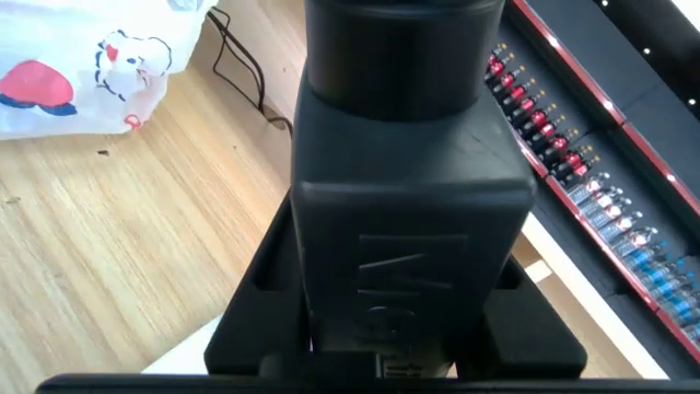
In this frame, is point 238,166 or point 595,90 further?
point 595,90

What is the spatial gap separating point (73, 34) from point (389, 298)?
24.1 cm

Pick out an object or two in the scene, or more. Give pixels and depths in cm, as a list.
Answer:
- bottle [405,186]: 5.2 cm

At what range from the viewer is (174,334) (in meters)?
0.19

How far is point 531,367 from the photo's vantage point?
0.211 ft

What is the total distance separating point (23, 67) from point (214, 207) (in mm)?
138

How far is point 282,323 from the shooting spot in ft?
0.23

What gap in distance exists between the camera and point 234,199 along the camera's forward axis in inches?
11.90

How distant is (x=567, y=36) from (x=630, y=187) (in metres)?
0.77

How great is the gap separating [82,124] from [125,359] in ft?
0.42

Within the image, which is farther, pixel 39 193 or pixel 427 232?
pixel 39 193

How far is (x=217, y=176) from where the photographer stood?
1.001 feet

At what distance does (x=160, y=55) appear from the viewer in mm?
243

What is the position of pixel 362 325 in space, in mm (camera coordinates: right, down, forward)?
(3, 26, 74)

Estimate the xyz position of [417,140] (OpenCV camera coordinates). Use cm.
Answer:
(1.1, -0.9, 5.8)

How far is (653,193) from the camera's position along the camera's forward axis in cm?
166.6

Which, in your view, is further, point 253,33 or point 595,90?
point 595,90

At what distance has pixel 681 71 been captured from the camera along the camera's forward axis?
5.852 ft
